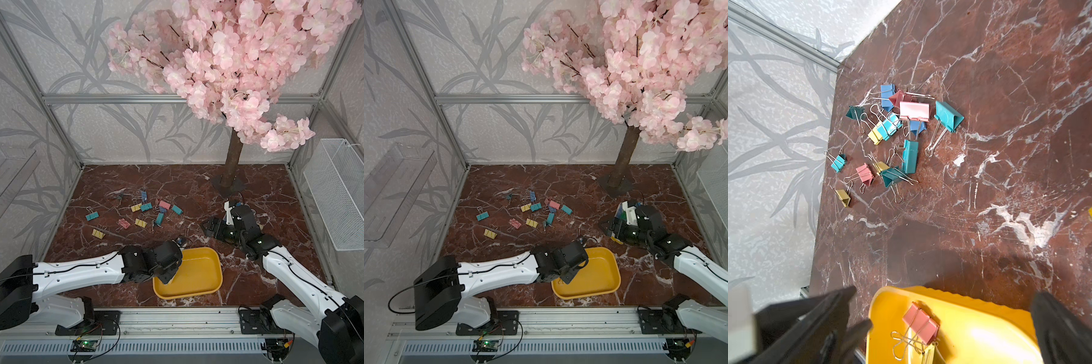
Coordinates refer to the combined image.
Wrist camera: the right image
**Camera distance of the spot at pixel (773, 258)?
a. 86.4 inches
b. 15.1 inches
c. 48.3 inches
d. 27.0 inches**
d. 27.0 inches

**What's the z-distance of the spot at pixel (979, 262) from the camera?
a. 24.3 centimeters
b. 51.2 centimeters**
a. 24.3 centimeters

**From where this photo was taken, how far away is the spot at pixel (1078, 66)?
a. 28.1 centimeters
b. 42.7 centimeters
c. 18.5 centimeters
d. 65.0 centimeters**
c. 18.5 centimeters

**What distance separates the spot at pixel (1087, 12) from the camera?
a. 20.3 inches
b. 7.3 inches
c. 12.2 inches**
b. 7.3 inches

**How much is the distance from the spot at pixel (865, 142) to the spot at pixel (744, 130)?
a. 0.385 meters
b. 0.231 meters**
a. 0.385 meters

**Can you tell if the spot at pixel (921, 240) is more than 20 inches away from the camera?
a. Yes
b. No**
b. No

